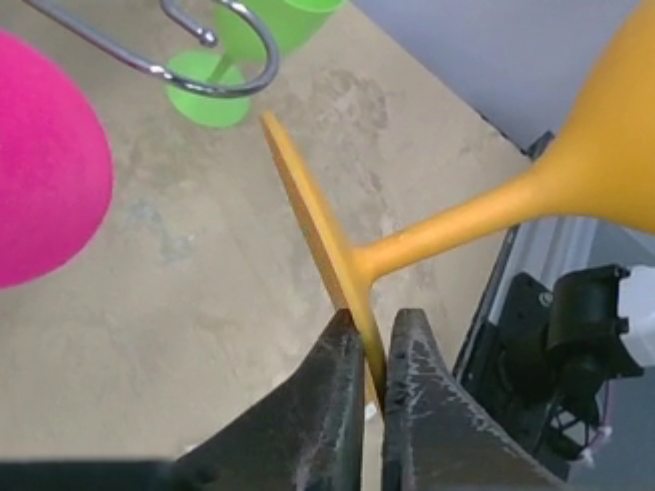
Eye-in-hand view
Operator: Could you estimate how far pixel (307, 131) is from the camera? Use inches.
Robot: 27.6 inches
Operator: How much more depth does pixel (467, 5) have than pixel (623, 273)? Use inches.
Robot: 7.7 inches
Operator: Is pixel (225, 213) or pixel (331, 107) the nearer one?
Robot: Pixel (225, 213)
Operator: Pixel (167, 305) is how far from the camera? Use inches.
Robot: 22.6 inches
